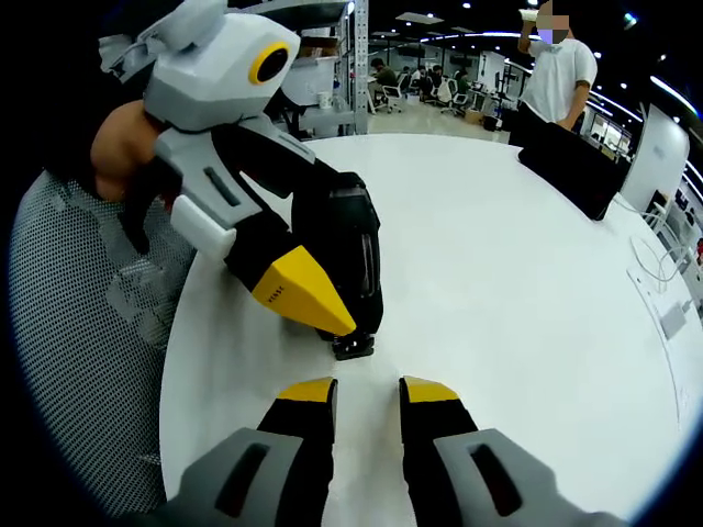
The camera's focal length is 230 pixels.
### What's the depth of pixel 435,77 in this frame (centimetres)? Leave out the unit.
337.9

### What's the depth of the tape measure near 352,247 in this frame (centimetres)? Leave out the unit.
10.9

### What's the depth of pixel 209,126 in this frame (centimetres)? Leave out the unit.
8.4

